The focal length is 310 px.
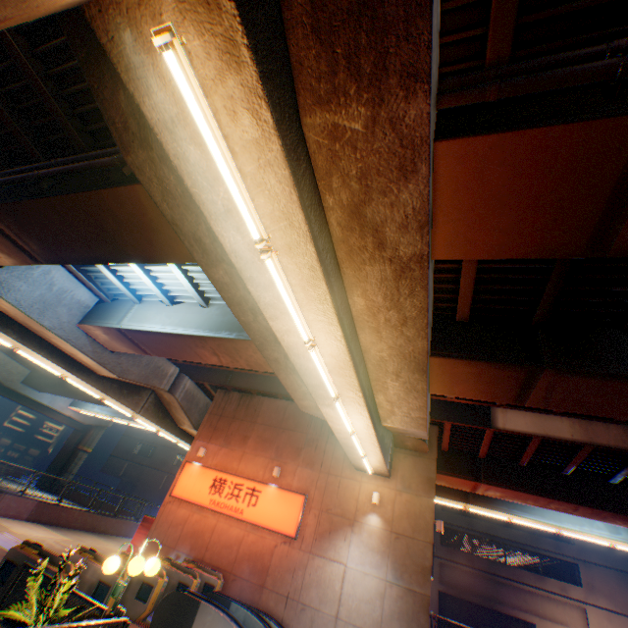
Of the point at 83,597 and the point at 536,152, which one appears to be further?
the point at 83,597

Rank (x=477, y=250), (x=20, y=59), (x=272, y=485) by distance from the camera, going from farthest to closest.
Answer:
(x=272, y=485) > (x=20, y=59) > (x=477, y=250)

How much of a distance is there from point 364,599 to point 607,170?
46.5ft

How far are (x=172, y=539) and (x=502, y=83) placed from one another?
61.5 feet

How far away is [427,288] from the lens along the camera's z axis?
5184 millimetres

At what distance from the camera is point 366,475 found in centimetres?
1376

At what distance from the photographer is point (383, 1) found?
113 inches

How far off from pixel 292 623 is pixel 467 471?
10186 millimetres

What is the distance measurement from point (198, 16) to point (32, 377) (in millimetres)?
38212

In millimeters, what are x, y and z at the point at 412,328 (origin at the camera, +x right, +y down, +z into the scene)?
(1914, 276, 6094)

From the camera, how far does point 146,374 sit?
16609mm

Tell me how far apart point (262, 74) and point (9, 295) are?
13.3 meters

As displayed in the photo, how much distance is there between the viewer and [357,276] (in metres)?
5.39

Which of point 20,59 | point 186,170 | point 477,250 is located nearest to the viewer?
point 186,170

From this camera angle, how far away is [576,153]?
12.7 feet

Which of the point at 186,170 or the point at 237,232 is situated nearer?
the point at 186,170

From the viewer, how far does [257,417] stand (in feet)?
55.5

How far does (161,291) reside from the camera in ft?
39.0

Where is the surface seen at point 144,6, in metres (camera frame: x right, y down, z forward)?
(-1.44, -2.63, 2.68)

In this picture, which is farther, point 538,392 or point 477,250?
point 538,392

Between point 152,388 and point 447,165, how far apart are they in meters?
19.3

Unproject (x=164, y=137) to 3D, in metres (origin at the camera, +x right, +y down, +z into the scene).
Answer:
(-1.72, -2.03, 3.62)

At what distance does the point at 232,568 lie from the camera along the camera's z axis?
506 inches
